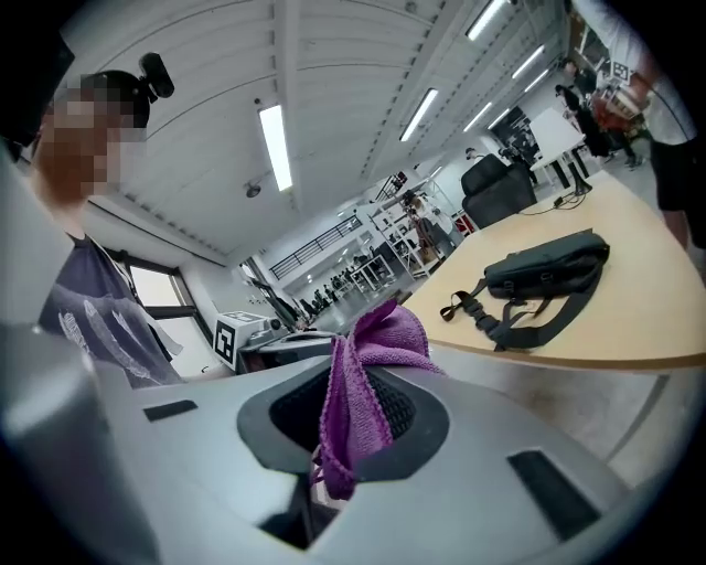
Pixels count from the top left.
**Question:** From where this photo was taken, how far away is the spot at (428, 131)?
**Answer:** approximately 318 centimetres

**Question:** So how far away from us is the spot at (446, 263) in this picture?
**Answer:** approximately 96 centimetres

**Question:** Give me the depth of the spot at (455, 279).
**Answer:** approximately 68 centimetres

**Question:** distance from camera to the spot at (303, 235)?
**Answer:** approximately 432 centimetres

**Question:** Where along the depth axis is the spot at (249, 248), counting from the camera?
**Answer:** approximately 319 centimetres

